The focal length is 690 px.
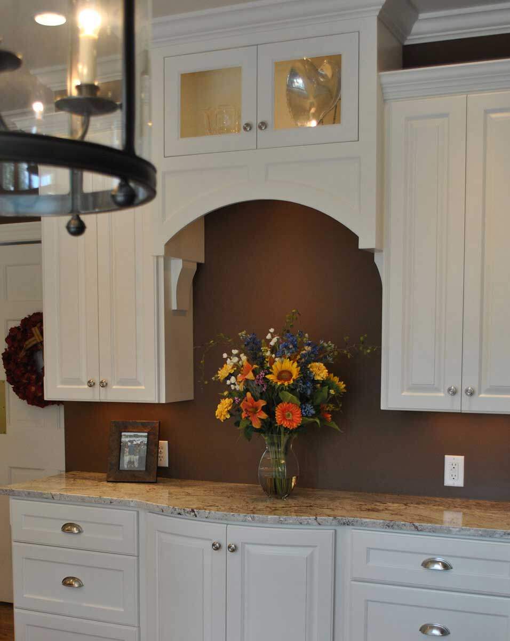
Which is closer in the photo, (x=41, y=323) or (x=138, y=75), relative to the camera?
(x=138, y=75)

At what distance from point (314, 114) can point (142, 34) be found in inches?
76.9

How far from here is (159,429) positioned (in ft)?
10.9

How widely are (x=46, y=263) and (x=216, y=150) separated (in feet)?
3.32

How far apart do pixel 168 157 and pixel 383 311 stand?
1.10 metres

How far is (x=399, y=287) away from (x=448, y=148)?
21.5 inches

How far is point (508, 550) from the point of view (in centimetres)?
233

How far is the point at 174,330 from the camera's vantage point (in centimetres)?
310

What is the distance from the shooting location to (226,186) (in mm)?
2805

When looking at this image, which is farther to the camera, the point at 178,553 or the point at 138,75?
the point at 178,553

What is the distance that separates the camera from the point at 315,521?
2506mm

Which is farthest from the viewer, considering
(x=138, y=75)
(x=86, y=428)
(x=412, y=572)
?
(x=86, y=428)

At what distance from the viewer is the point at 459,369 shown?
2562 millimetres

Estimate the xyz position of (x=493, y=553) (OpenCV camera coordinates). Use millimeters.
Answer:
(814, 794, 2344)

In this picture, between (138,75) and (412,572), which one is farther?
(412,572)

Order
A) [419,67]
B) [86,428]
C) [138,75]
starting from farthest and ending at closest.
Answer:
[86,428]
[419,67]
[138,75]

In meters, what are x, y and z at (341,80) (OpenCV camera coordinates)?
(0.33, -0.92, 2.63)

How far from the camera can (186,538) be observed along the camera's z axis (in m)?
2.69

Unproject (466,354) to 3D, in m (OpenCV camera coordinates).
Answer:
(0.79, 0.13, 2.56)

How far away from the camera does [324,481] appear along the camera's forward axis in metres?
3.02

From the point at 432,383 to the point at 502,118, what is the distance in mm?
1005

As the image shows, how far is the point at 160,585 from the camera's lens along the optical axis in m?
2.75

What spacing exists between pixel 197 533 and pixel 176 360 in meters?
0.79
